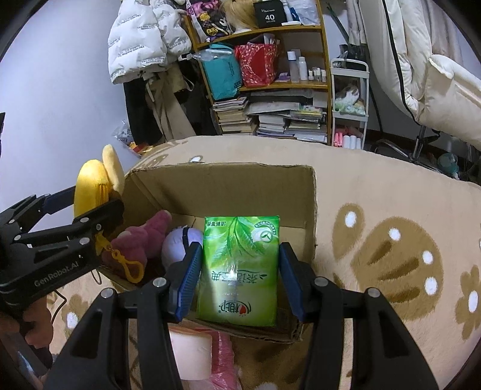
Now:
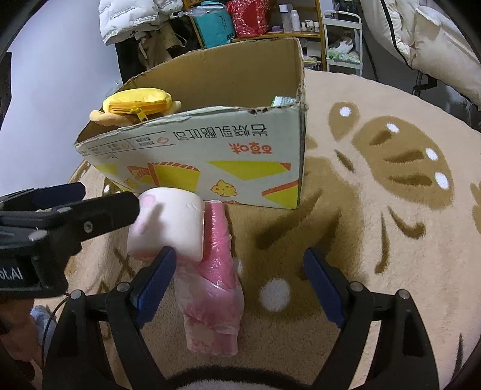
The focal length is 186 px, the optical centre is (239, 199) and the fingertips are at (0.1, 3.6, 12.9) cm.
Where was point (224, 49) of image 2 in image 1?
[233, 167]
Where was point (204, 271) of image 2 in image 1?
[212, 379]
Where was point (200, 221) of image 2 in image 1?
[209, 355]
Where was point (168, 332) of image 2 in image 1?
out of view
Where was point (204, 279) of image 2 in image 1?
[213, 384]
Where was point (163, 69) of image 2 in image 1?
[165, 172]
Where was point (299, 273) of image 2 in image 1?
[286, 379]
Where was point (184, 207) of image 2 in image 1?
[196, 352]
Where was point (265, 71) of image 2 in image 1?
[275, 195]
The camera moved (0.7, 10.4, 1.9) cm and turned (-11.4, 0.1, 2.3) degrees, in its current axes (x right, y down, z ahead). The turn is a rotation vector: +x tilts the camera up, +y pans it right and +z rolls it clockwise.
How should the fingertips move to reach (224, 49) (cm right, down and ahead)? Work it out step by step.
Same point in image 1: (233, 167)
Lens distortion: too large to triangulate
Depth ≈ 16.0 cm
Right of the camera ≈ -1.7 cm
Down from the camera ≈ -17.1 cm
From the fingertips = (right, down, depth) - fingertips = (-1.7, -17.1, 16.0) - (0.1, 3.6, 12.9) = (-1.8, -20.7, 3.1) cm
Between the fingers? no
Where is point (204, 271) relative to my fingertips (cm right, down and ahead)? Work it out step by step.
Same point in image 1: (212, 379)
Lens distortion: too large to triangulate
Depth ≈ 13.6 cm
Right of the camera ≈ -2.8 cm
Down from the camera ≈ 5.7 cm
From the fingertips = (right, down, depth) - fingertips = (-2.8, 5.7, 13.6) - (0.1, 3.6, 12.9) = (-2.9, 2.1, 0.7) cm
Between the fingers? no
